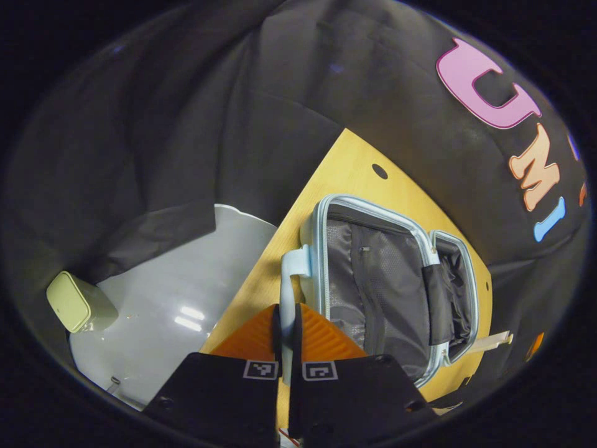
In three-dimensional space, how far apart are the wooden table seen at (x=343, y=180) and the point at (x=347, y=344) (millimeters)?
359mm or so.

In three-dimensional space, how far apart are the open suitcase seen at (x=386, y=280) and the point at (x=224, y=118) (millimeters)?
657mm or so.

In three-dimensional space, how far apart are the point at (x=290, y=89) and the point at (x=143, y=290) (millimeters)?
917mm or so.

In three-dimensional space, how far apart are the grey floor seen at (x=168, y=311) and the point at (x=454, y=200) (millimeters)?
1127mm or so.

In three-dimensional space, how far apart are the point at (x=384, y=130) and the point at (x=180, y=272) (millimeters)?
899mm or so.

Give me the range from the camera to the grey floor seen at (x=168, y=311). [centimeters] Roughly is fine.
The depth is 56cm.

